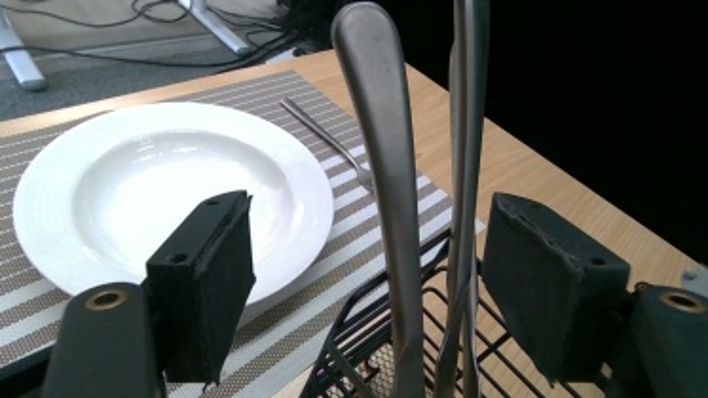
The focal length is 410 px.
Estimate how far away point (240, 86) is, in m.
0.463
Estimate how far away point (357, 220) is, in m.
0.361
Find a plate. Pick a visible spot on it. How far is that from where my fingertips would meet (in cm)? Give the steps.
Where the fingertips would meet: pixel (361, 209), depth: about 10.8 cm
Plate: pixel (167, 186), depth: about 32.9 cm
Ahead = object depth - fingertip depth = 32.9 - 10.8 = 22.1 cm
Right of the fingertips: about -14.5 cm
Down from the fingertips: about -2.8 cm
Straight-line distance = sqrt(ahead^2 + right^2 + down^2) = sqrt(22.1^2 + (-14.5)^2 + (-2.8)^2) = 26.6 cm
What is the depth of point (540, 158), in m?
0.503
